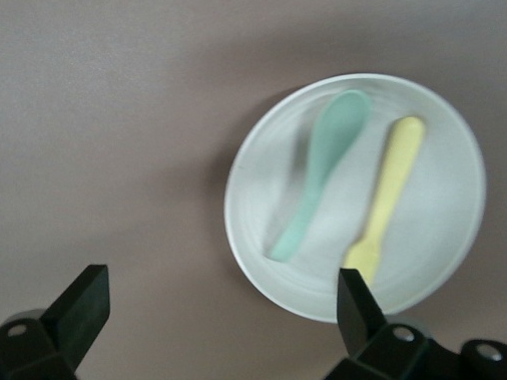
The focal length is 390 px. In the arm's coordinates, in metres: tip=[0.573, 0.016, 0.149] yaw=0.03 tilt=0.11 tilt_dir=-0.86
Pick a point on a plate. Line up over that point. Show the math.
Plate: at (436, 220)
Going straight down, the gripper lands at: (222, 190)
Offset right in the image ≈ 0.176 m
Offset up in the image ≈ -0.032 m
Image right, in the arm's axes = (cos(yaw), sin(yaw)) = (cos(0.03), sin(0.03)) = (1.000, 0.030)
Image up, in the arm's axes = (-sin(yaw), cos(yaw)) = (-0.030, 1.000)
Move = offset right × image right + offset up × image up = 0.176 × (1.000, 0.030) + (-0.032) × (-0.030, 1.000) = (0.177, -0.027) m
New position = tip + move = (0.573, 0.016) + (0.177, -0.027) = (0.750, -0.011) m
Distance to move = √(0.177² + (-0.027)²) = 0.179 m
Lined up before the move (within 0.02 m)? 0.179 ≥ 0.02, so no
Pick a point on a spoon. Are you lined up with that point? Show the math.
Spoon: at (340, 123)
Going straight down, the gripper lands at: (222, 190)
Offset right in the image ≈ 0.089 m
Offset up in the image ≈ 0.052 m
Image right, in the arm's axes = (cos(yaw), sin(yaw)) = (cos(0.03), sin(0.03)) = (1.000, 0.030)
Image up, in the arm's axes = (-sin(yaw), cos(yaw)) = (-0.030, 1.000)
Move = offset right × image right + offset up × image up = 0.089 × (1.000, 0.030) + 0.052 × (-0.030, 1.000) = (0.087, 0.055) m
New position = tip + move = (0.573, 0.016) + (0.087, 0.055) = (0.660, 0.071) m
Distance to move = √(0.087² + 0.055²) = 0.103 m
Lined up (within 0.02 m)? 0.103 ≥ 0.02, so no
